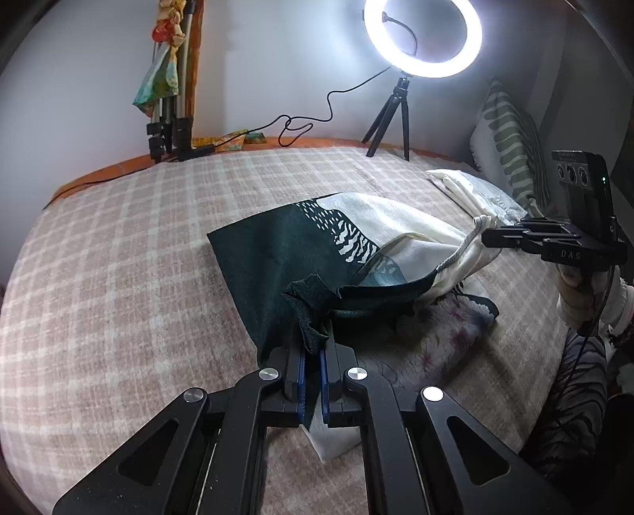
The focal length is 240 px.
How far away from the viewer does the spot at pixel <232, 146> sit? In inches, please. Approximately 15.4 inches
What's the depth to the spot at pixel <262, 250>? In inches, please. Approximately 8.6 inches
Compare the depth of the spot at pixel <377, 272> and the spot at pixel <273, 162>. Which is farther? The spot at pixel <273, 162>
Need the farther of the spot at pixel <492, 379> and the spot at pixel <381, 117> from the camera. The spot at pixel <381, 117>
